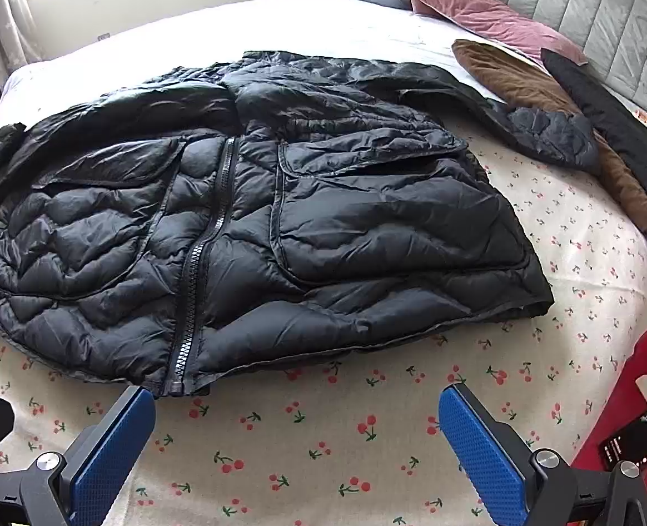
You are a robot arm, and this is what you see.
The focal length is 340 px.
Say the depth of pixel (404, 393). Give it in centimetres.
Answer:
20.5 centimetres
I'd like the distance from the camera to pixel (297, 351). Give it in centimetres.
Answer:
18.8 centimetres
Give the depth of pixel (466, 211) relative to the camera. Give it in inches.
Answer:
9.7 inches
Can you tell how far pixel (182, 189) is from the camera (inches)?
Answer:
11.2 inches
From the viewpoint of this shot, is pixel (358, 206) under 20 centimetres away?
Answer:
no
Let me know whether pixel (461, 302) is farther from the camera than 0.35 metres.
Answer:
no
